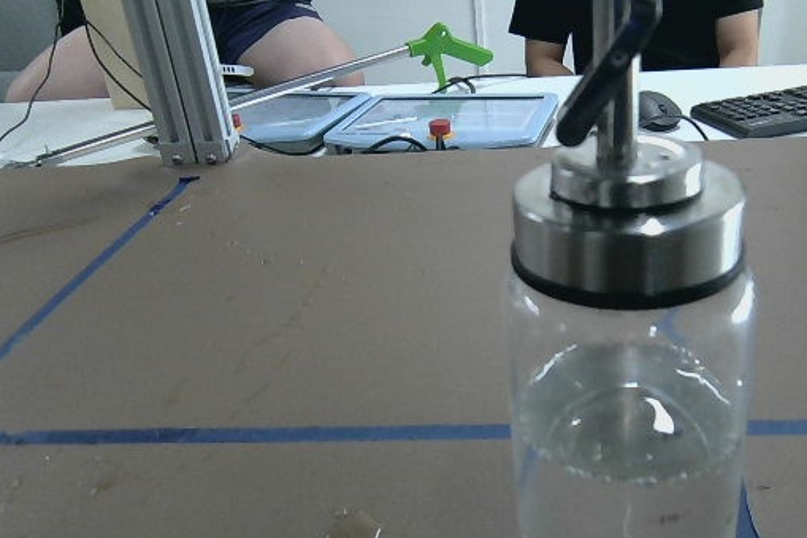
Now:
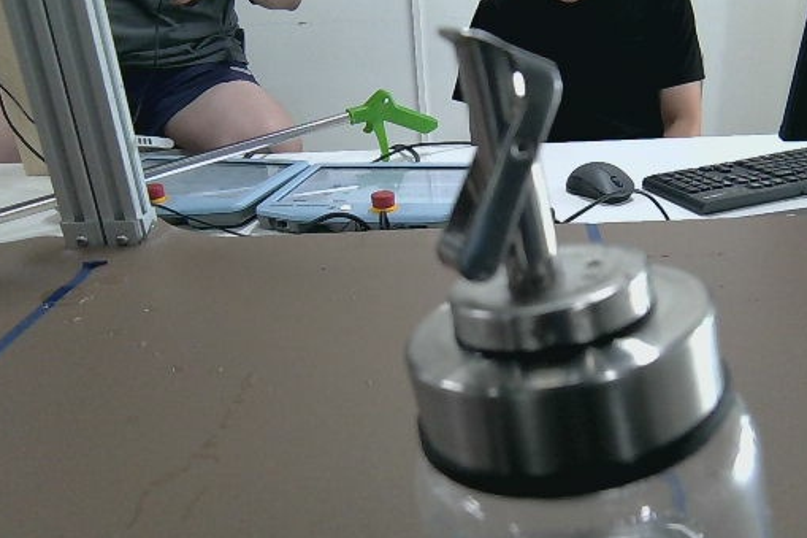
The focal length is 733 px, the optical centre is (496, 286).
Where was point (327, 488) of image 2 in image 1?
[392, 348]
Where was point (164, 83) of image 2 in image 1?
[234, 20]
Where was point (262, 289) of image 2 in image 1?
[333, 200]
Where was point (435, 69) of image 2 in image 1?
[491, 2]
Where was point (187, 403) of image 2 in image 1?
[276, 287]
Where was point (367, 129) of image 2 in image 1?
[425, 62]
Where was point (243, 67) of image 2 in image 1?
[307, 4]
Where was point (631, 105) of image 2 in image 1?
[687, 35]
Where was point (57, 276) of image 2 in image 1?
[159, 189]
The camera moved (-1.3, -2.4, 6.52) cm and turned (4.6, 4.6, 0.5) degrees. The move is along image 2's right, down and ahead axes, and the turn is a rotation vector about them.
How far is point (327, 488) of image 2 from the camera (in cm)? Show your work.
Match in image 1: (392, 348)
Lens distortion: small
Without the rotation = (392, 348) rotated by (-4.6, -4.6, -0.5) degrees = (331, 410)
Shift in y = 410 - 488 = -78 px
Pixels from centre = 410 - 286 = 124 px
Depth = (focal length * move down - pixels from centre * move ahead) / shift = (733 * (-2.4) - 124 * 6.52) / (-78) = (-1759.2 - 808.48) / (-78) = -2567.68 / (-78) = 32.9 cm
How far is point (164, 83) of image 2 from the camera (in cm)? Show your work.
Match in image 1: (234, 20)
Lens distortion: small
Without the rotation = (234, 20) rotated by (-4.6, -4.6, -0.5) degrees = (171, 80)
Shift in x = 171 - 164 = 7 px, too small to triangulate
Depth ≈ 150.9 cm
